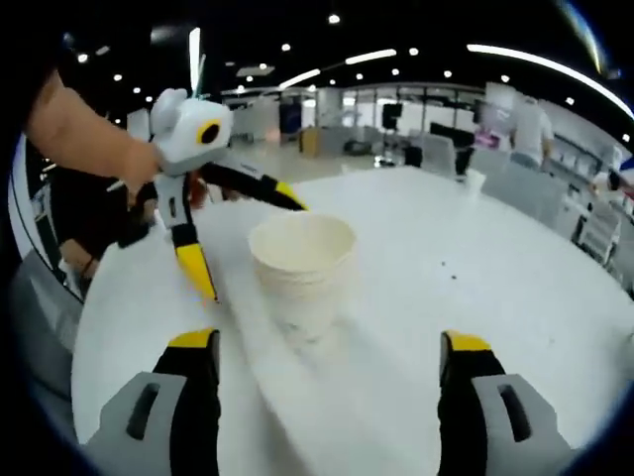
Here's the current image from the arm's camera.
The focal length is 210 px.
<question>Distance of point (448, 155) relative to point (183, 318) in m? No need to be exact.</question>
<answer>2.1</answer>
<question>ok so point (238, 143) and point (421, 198), which one is further away from the camera in this shot</question>
<answer>point (238, 143)</answer>
<question>Estimate the real-world distance between point (414, 402) and point (421, 198). Use m. No need to be exact.</question>
<answer>0.5</answer>
